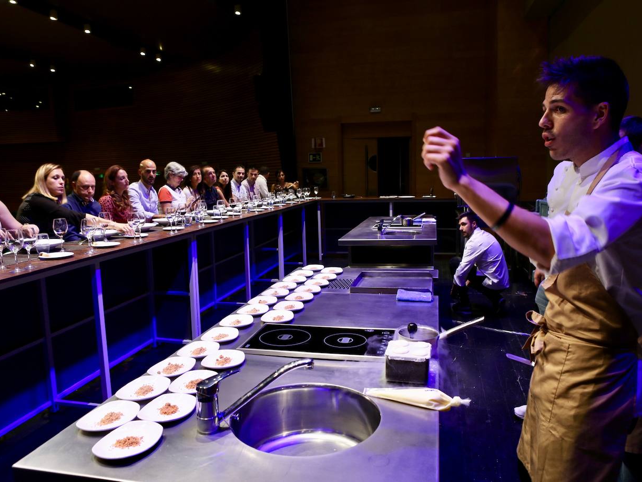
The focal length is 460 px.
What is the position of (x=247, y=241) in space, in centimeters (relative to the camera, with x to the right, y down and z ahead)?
(-82, 0, 515)

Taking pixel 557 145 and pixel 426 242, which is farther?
pixel 426 242

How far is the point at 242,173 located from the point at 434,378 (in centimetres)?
703

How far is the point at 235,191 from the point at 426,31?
5.05m

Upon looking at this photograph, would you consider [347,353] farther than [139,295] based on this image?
No

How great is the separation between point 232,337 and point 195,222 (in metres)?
3.02

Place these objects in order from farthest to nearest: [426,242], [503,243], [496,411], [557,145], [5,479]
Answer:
[503,243] → [426,242] → [496,411] → [5,479] → [557,145]

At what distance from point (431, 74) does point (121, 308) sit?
774cm

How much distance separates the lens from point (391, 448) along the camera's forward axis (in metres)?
1.04

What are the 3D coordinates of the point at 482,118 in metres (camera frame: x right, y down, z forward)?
(3.23, -2.45, 9.16)

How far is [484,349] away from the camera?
3.87m

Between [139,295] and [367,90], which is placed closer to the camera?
[139,295]

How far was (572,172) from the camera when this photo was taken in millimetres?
1364

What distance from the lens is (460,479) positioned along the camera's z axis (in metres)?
2.23

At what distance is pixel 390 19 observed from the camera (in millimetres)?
9292

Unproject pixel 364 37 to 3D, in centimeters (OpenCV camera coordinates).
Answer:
(89, -418, 945)

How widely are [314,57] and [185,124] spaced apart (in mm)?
4139

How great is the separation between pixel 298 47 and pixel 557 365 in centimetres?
972

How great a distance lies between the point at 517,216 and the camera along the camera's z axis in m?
0.88

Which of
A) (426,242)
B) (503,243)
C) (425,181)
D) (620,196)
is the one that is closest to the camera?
(620,196)

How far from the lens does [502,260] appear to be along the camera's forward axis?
184 inches

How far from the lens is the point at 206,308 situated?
4.97m

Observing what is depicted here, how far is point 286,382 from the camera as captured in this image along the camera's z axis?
53.6 inches
